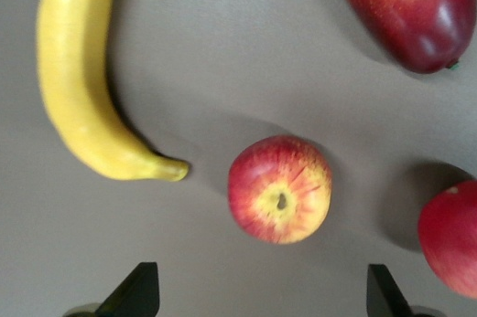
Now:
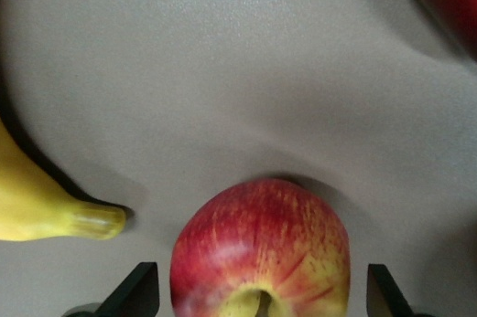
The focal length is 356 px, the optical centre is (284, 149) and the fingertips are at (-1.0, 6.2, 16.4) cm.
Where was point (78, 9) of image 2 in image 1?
[165, 35]
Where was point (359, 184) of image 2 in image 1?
[338, 142]
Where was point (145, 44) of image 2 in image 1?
[205, 56]
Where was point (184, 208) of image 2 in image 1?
[225, 161]
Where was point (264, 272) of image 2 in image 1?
[283, 176]
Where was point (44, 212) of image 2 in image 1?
[140, 161]
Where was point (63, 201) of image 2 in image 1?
[150, 155]
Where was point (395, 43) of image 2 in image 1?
[357, 54]
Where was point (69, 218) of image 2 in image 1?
[153, 166]
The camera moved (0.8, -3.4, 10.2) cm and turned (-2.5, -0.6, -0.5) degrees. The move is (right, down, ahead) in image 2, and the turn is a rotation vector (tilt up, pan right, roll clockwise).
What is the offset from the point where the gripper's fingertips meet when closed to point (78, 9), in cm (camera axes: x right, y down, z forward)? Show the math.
Match in image 1: (165, 35)
Lens distortion: small
Corrected for the turn = (165, 35) rotated by (2.5, 0.6, 0.5) degrees = (168, 17)
Parallax in x = 168 - 78 = 90 px
Pixels from centre = 168 - 284 = -116 px
Depth = (focal length · move right - pixels from centre · move ahead) / parallax = (356 · 0.8 - (-116) · 10.2) / 90 = (284.8 - (-1183.2)) / 90 = 1468 / 90 = 16.3 cm
Right of the camera = (x - centre x) · depth / focal length = (78 - 284) · 16.3 / 356 = -9.4 cm
Down from the camera = (y - centre y) · depth / focal length = (9 - 149) · 16.3 / 356 = -6.4 cm
From the fingertips = (right, down, depth) - fingertips = (-9.4, -6.4, 16.3) - (-1.0, 6.2, 16.4) = (-8.4, -12.6, -0.1) cm
Would closing now pinch that exact spot? no
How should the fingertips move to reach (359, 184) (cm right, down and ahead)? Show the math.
Match in image 1: (338, 142)
Lens distortion: small
Corrected for the turn = (338, 142) rotated by (2.5, 0.6, 0.5) degrees = (342, 127)
Parallax in y = 127 - 184 = -57 px
Pixels from centre = 127 - 149 = -22 px
Depth = (focal length · move down - pixels from centre · move ahead) / parallax = (356 · (-3.4) - (-22) · 10.2) / (-57) = (-1210.4 - (-224.4)) / (-57) = -986 / (-57) = 17.3 cm
Right of the camera = (x - centre x) · depth / focal length = (359 - 284) · 17.3 / 356 = 3.6 cm
Down from the camera = (y - centre y) · depth / focal length = (184 - 149) · 17.3 / 356 = 1.7 cm
From the fingertips = (right, down, depth) - fingertips = (3.6, 1.7, 17.3) - (-1.0, 6.2, 16.4) = (4.6, -4.5, 0.9) cm
Would closing now pinch that exact spot? no
